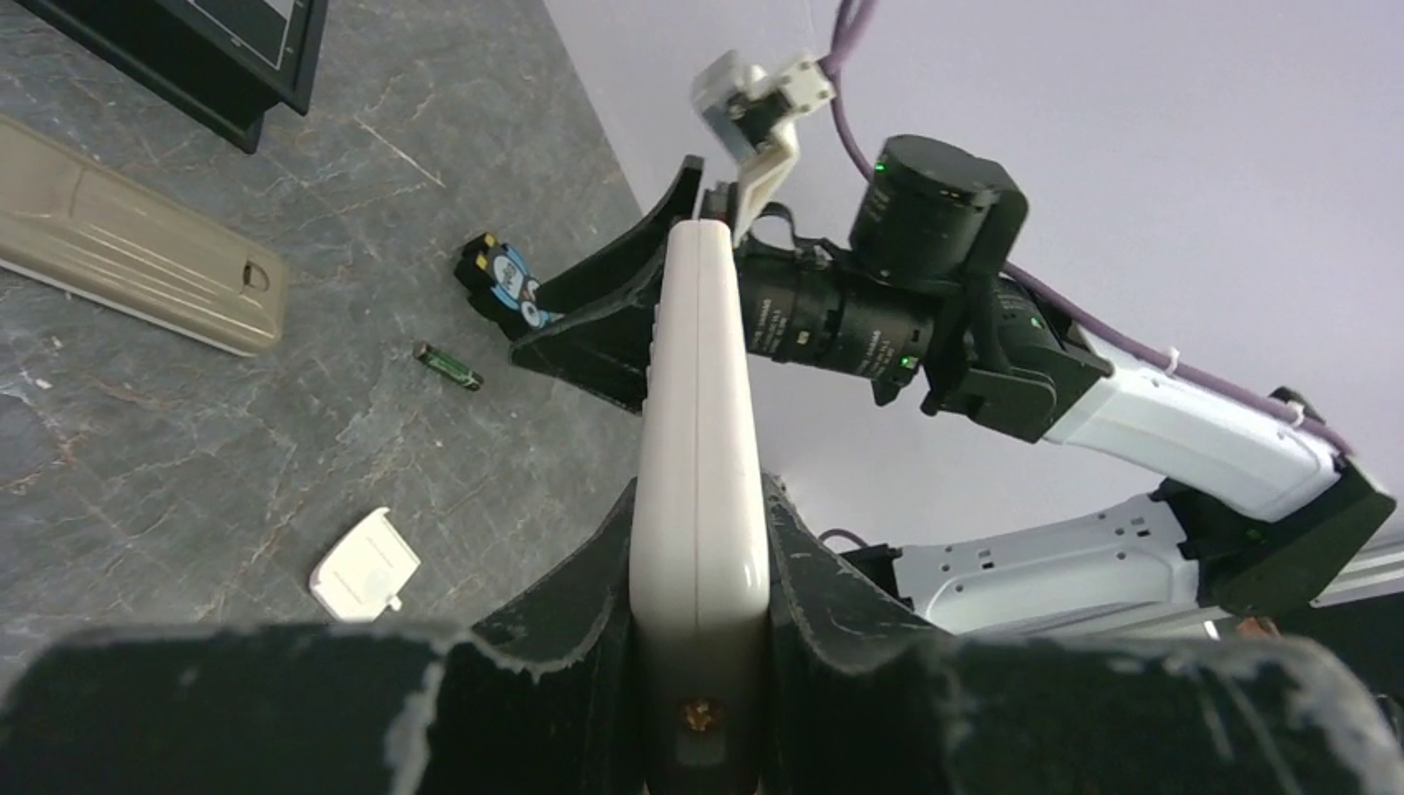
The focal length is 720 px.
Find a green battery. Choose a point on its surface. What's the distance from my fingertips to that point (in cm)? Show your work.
Where the fingertips would meet: pixel (703, 489), depth: about 14.9 cm
Green battery: pixel (441, 363), depth: about 38.8 cm
Ahead = object depth - fingertip depth = 38.8 - 14.9 = 23.9 cm
Right of the fingertips: about -14.6 cm
Down from the fingertips: about -3.8 cm
Straight-line distance = sqrt(ahead^2 + right^2 + down^2) = sqrt(23.9^2 + (-14.6)^2 + (-3.8)^2) = 28.3 cm
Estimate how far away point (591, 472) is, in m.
0.496
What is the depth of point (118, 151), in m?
0.273
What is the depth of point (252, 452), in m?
0.278
